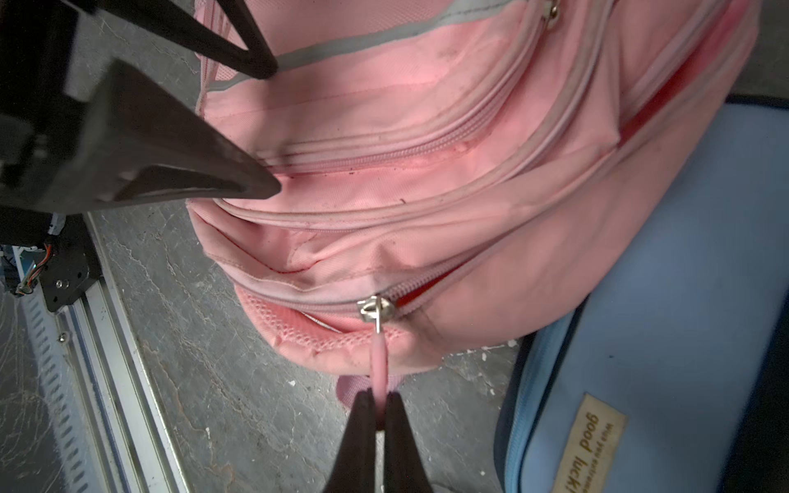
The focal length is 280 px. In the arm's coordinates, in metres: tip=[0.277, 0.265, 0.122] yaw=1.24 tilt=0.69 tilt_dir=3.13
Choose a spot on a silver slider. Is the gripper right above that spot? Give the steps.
Silver slider: at (375, 308)
Where the gripper would land: (416, 348)
Error right in the picture: about -0.002 m
Error up in the picture: about 0.029 m
Picture right, in the arm's axes = (cos(yaw), sin(yaw)) = (cos(1.24), sin(1.24)) = (0.325, 0.946)
Picture up, in the arm's axes = (-sin(yaw), cos(yaw)) = (-0.946, 0.325)
Move = error right * picture right + error up * picture up = -0.002 * (0.325, 0.946) + 0.029 * (-0.946, 0.325) = (-0.028, 0.008) m
Target = tip + move = (0.277, 0.265) + (-0.028, 0.008) = (0.249, 0.273) m
Distance to move = sqrt((-0.028)^2 + 0.008^2) = 0.029 m
Lined up (within 0.02 m)? 0.029 >= 0.02, so no
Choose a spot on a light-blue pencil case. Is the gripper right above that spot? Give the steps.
Light-blue pencil case: at (662, 299)
Where the gripper would land: (416, 348)
Error right in the picture: about 0.118 m
Error up in the picture: about 0.032 m
Picture right, in the arm's axes = (cos(yaw), sin(yaw)) = (cos(1.24), sin(1.24)) = (0.325, 0.946)
Picture up, in the arm's axes = (-sin(yaw), cos(yaw)) = (-0.946, 0.325)
Move = error right * picture right + error up * picture up = 0.118 * (0.325, 0.946) + 0.032 * (-0.946, 0.325) = (0.008, 0.122) m
Target = tip + move = (0.277, 0.265) + (0.008, 0.122) = (0.285, 0.387) m
Distance to move = sqrt(0.008^2 + 0.122^2) = 0.122 m
Lined up (within 0.02 m)? 0.122 >= 0.02, so no
